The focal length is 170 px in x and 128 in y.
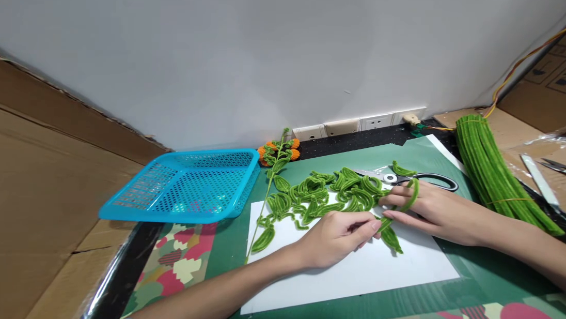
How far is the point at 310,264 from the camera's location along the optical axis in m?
0.192

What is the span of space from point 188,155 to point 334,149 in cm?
37.0

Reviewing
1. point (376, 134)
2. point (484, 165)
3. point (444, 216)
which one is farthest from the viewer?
point (376, 134)

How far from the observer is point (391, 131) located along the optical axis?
0.391 m

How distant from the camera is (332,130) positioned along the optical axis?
0.432 meters

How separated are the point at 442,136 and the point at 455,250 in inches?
12.64

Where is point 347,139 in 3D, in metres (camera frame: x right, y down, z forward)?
(0.170, -0.071, 0.419)

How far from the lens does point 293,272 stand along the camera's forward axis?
0.198 metres

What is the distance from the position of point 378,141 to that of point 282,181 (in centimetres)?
26.7

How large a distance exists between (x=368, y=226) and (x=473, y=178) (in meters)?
0.232

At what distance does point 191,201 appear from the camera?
16.78 inches

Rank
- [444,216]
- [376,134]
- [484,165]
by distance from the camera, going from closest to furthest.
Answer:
[444,216]
[484,165]
[376,134]

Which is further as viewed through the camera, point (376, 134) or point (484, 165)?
point (376, 134)

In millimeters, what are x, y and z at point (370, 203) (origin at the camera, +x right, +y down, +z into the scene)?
(149, 102, 255)

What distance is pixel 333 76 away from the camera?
339mm

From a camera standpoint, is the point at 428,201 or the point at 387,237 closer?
the point at 428,201

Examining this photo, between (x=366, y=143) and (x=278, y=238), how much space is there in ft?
1.105

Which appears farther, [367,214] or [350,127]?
[350,127]

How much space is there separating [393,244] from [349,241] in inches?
3.36

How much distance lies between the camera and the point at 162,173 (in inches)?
19.45

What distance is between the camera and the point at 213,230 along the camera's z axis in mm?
341

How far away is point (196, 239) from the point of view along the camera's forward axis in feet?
1.118

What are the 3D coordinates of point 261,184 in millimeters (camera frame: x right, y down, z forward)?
(-47, 76, 401)
